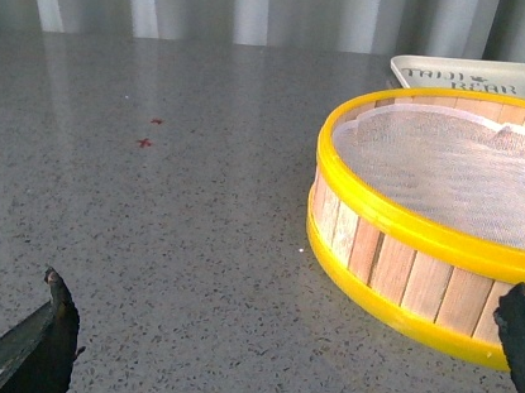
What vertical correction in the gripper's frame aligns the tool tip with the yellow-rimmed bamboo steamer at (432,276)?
down: 7.8 cm
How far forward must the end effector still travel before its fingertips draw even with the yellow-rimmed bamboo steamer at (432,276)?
around 11.1 cm
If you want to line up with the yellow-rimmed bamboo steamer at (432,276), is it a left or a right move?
right
